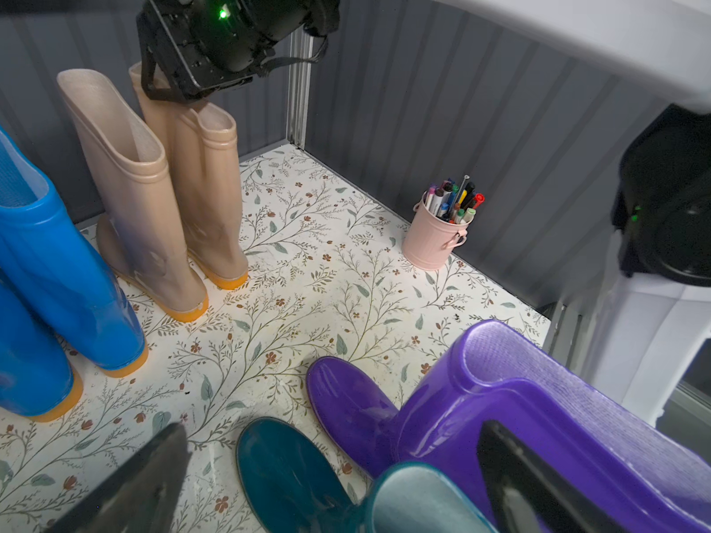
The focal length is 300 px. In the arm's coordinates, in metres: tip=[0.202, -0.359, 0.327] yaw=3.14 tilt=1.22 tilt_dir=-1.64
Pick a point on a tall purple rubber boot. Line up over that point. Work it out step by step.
Tall purple rubber boot: at (435, 415)
Going straight down, the gripper lands at: (286, 515)
Offset right in the image: about 0.090 m
Offset up in the image: about 0.040 m
Image right, in the arm's axes = (cos(yaw), sin(yaw)) = (cos(3.14), sin(3.14)) = (-1.000, 0.002)
Image up, in the arm's axes = (-sin(yaw), cos(yaw)) = (-0.002, -1.000)
Move = offset right * image right + offset up * image up = 0.090 * (-1.000, 0.002) + 0.040 * (-0.002, -1.000) = (-0.090, -0.040) m
Target = tip + move = (0.202, -0.359) + (-0.090, -0.040) = (0.112, -0.399) m
Length of the move = sqrt((-0.090)^2 + (-0.040)^2) = 0.098 m
Lined up to begin with (within 0.02 m)? 0.098 >= 0.02, so no
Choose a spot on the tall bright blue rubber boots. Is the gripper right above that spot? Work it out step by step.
Tall bright blue rubber boots: at (42, 258)
Going straight down, the gripper lands at: (286, 515)
Offset right in the image: about -0.197 m
Offset up in the image: about 0.126 m
Image right, in the arm's axes = (cos(yaw), sin(yaw)) = (cos(3.14), sin(3.14)) = (-1.000, 0.002)
Image up, in the arm's axes = (-sin(yaw), cos(yaw)) = (-0.002, -1.000)
Move = offset right * image right + offset up * image up = -0.197 * (-1.000, 0.002) + 0.126 * (-0.002, -1.000) = (0.197, -0.126) m
Target = tip + move = (0.202, -0.359) + (0.197, -0.126) = (0.399, -0.485) m
Length of the move = sqrt(0.197^2 + (-0.126)^2) = 0.234 m
Lined up (within 0.02 m)? 0.234 >= 0.02, so no
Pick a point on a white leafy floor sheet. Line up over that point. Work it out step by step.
White leafy floor sheet: at (319, 295)
Going straight down, the gripper lands at: (286, 515)
Offset right in the image: about 0.033 m
Offset up in the image: about 0.284 m
Image right, in the arm's axes = (cos(yaw), sin(yaw)) = (cos(3.14), sin(3.14)) = (-1.000, 0.002)
Image up, in the arm's axes = (-sin(yaw), cos(yaw)) = (-0.002, -1.000)
Move = offset right * image right + offset up * image up = 0.033 * (-1.000, 0.002) + 0.284 * (-0.002, -1.000) = (-0.034, -0.284) m
Target = tip + move = (0.202, -0.359) + (-0.034, -0.284) = (0.168, -0.643) m
Length of the move = sqrt((-0.034)^2 + (-0.284)^2) = 0.286 m
Lined up to begin with (within 0.02 m)? 0.286 >= 0.02, so no
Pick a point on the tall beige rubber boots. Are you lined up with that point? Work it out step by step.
Tall beige rubber boots: at (139, 207)
Going straight down, the gripper lands at: (286, 515)
Offset right in the image: about -0.158 m
Offset up in the image: about 0.193 m
Image right, in the arm's axes = (cos(yaw), sin(yaw)) = (cos(3.14), sin(3.14)) = (-1.000, 0.002)
Image up, in the arm's axes = (-sin(yaw), cos(yaw)) = (-0.002, -1.000)
Move = offset right * image right + offset up * image up = -0.158 * (-1.000, 0.002) + 0.193 * (-0.002, -1.000) = (0.158, -0.193) m
Target = tip + move = (0.202, -0.359) + (0.158, -0.193) = (0.360, -0.552) m
Length of the move = sqrt(0.158^2 + (-0.193)^2) = 0.249 m
Lined up (within 0.02 m)? 0.249 >= 0.02, so no
